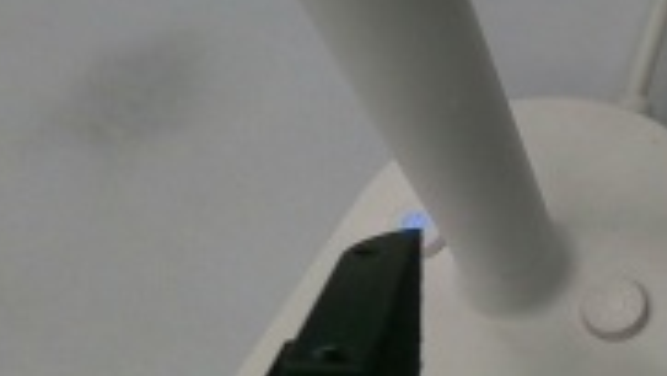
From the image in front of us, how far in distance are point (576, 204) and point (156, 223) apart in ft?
0.48

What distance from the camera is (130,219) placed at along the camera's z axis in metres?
0.28

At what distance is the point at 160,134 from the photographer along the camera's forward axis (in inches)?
11.62

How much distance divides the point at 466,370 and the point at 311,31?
0.16 m

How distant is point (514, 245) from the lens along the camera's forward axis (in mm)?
148

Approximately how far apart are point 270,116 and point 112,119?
67mm

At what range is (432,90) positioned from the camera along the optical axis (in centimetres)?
11.5

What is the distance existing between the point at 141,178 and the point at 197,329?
0.07 meters

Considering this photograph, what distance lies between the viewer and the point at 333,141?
0.26 meters

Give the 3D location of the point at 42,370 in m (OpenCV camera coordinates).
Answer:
(-0.085, 0.055, 0.258)

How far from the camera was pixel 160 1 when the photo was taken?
1.116 feet

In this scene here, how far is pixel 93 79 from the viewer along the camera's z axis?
32.9 cm

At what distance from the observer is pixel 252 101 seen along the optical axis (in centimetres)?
28.5

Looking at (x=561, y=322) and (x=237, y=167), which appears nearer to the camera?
(x=561, y=322)

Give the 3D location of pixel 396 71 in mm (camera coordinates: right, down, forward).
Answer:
(9, -16, 112)

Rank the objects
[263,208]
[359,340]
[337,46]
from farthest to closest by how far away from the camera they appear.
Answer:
[263,208] → [337,46] → [359,340]

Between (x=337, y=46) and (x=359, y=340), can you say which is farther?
(x=337, y=46)

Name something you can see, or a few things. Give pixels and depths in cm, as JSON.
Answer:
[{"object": "straight stem", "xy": [388, 12], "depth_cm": 10.4}]
